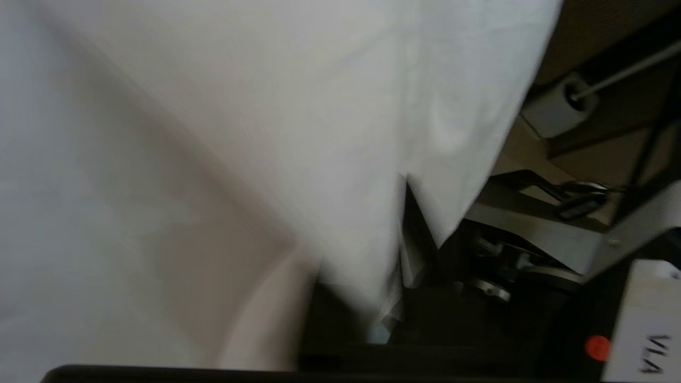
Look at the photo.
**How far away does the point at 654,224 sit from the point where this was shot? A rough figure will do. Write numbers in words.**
Thirty-five centimetres.

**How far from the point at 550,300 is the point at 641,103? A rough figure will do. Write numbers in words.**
Eighty-two centimetres.

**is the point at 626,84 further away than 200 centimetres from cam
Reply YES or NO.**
NO.

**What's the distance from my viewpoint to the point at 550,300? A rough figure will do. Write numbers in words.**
Forty-four centimetres.

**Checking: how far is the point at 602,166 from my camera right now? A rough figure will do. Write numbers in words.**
One hundred four centimetres.

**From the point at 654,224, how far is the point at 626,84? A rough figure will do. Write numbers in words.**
Eighty-five centimetres.

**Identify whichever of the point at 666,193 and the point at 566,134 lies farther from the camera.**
The point at 566,134.

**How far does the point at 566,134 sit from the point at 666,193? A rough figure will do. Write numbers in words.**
Eighty-six centimetres.

